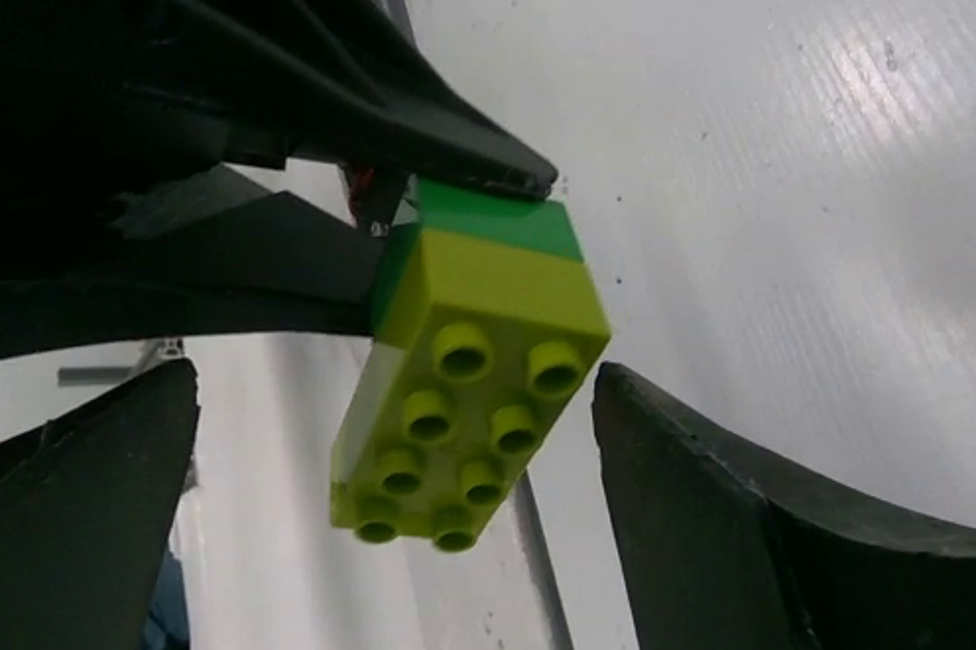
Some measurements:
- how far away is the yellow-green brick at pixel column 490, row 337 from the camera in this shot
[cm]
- Roughly 12.1 centimeters
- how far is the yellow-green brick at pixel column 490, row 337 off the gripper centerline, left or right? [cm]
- Right: 1.6 centimeters
